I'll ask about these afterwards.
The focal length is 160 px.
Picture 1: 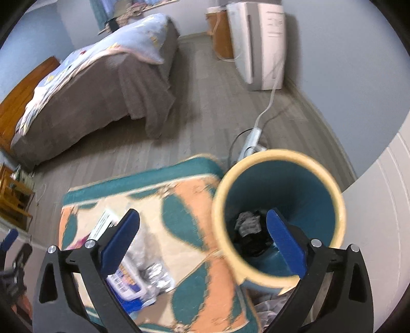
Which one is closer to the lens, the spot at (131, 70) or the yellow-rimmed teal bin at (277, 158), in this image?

The yellow-rimmed teal bin at (277, 158).

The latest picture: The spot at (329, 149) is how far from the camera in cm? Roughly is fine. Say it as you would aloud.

Fifty-four centimetres.

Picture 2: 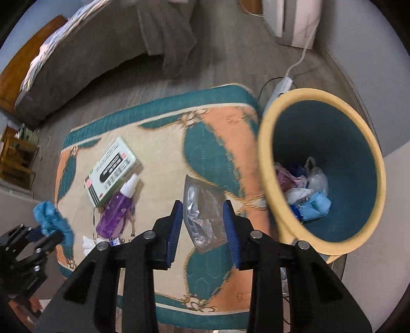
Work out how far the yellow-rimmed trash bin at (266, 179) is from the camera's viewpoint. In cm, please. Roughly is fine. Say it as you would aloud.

Sixteen centimetres.

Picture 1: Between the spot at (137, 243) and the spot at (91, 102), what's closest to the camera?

The spot at (137, 243).

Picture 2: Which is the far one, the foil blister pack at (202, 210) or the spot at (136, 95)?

The spot at (136, 95).

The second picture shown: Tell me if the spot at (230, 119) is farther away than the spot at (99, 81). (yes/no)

No.

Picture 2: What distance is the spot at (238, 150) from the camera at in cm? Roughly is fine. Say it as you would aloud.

Twenty-two centimetres.

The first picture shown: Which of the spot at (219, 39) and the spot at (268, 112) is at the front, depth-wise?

The spot at (268, 112).

